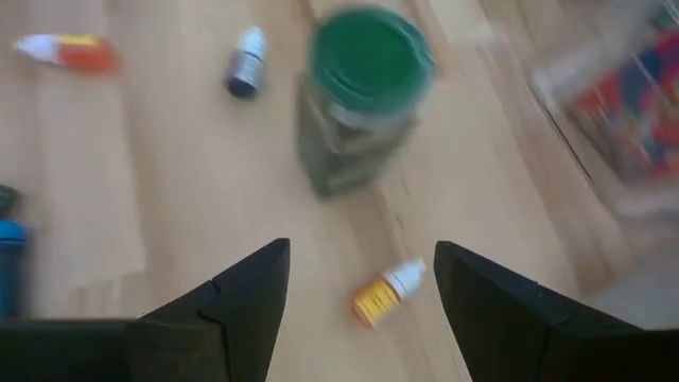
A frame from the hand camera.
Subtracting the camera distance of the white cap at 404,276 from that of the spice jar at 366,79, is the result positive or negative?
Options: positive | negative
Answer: negative
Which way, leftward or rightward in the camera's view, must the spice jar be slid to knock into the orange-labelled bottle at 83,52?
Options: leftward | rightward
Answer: leftward
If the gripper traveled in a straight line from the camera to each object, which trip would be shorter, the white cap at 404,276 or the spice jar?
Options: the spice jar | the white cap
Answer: the spice jar
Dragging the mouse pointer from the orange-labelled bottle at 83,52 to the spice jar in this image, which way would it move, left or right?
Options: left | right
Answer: right
